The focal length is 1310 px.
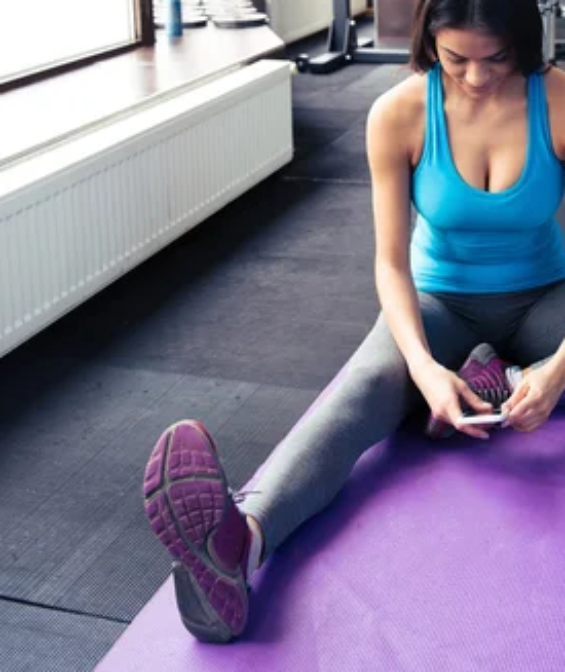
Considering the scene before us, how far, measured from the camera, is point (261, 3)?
19.3 feet

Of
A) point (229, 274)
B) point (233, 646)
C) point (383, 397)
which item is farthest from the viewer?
point (229, 274)

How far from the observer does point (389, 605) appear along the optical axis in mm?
1743

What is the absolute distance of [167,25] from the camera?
14.6 feet

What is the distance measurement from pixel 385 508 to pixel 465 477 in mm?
159

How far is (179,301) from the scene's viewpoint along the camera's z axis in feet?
9.89

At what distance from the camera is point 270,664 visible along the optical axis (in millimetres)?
1649

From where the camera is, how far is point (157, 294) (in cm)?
306

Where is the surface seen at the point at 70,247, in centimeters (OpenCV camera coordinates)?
(-46, -19, 287)

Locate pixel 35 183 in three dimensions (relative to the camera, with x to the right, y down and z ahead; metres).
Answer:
(-0.50, -0.31, 2.66)

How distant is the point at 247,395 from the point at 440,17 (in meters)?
0.88

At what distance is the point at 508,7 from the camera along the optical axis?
184cm

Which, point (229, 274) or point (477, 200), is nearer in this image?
point (477, 200)

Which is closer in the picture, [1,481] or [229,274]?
[1,481]

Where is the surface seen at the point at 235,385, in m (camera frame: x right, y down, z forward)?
(-0.09, 0.09, 2.52)

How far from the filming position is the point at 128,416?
2415mm

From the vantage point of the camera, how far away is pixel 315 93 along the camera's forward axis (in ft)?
18.0

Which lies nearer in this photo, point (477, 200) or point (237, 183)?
point (477, 200)

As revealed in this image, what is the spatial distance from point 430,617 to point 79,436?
0.86m

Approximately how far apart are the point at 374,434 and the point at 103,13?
2.58m

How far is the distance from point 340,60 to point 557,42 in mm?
1026

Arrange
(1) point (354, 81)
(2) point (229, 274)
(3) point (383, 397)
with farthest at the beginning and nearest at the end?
(1) point (354, 81), (2) point (229, 274), (3) point (383, 397)

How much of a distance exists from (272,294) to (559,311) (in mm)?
983
